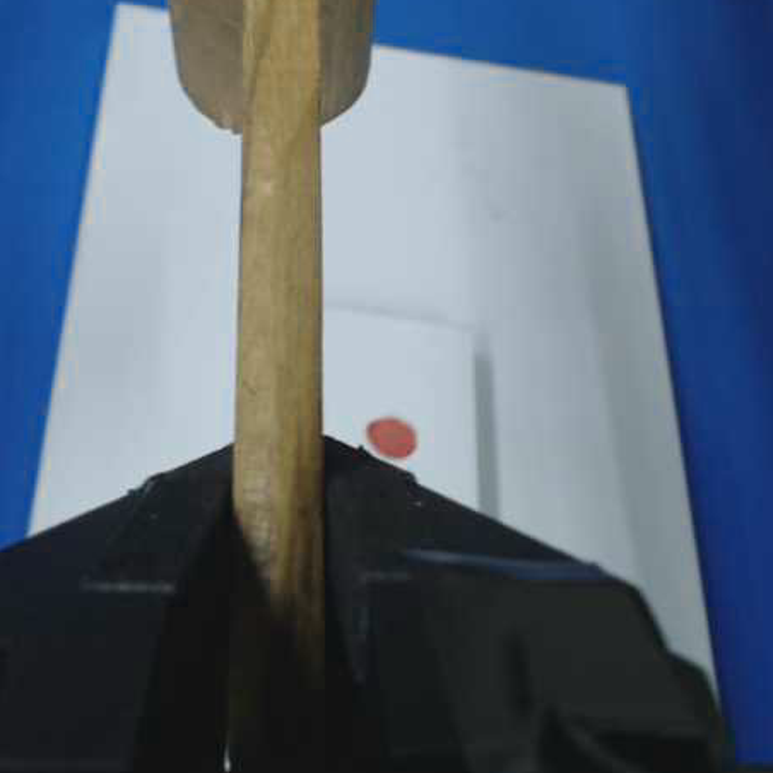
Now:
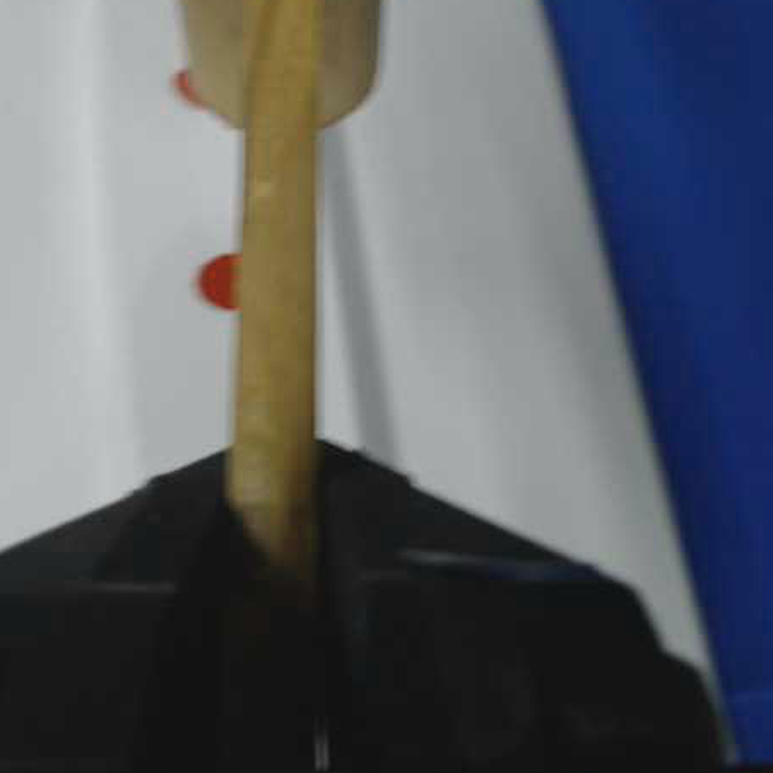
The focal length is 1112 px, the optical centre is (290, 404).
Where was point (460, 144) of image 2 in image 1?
[597, 518]
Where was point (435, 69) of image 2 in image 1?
[583, 446]
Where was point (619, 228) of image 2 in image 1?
[725, 620]
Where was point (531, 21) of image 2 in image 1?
[670, 418]
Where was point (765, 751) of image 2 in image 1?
out of view
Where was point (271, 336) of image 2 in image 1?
moved
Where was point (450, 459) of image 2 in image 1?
out of view
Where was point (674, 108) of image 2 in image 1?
out of view
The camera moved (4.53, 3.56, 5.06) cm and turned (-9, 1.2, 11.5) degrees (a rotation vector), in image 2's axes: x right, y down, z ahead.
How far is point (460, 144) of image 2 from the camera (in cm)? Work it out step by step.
In image 1: (597, 518)
Lens distortion: small
Corrected for the turn = (597, 518) rotated by (9, -1.2, -11.5) degrees = (571, 283)
Disparity in y = 283 − 144 = 139 px
Pixels from centre = 283 − 404 = -121 px
Depth = (focal length × move down − pixels from centre × move ahead) / disparity = (1112 × 3.56 − (-121) × 5.06) / 139 = (3958.72 − (-612.26)) / 139 = 4570.98 / 139 = 32.9 cm
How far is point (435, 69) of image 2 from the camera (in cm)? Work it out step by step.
In image 1: (583, 446)
Lens distortion: small
Corrected for the turn = (583, 446) rotated by (9, -1.2, -11.5) degrees = (546, 215)
Disparity in y = 215 − 69 = 146 px
Pixels from centre = 215 − 404 = -189 px
Depth = (focal length × move down − pixels from centre × move ahead) / disparity = (1112 × 3.56 − (-189) × 5.06) / 146 = (3958.72 − (-956.34)) / 146 = 4915.06 / 146 = 33.7 cm
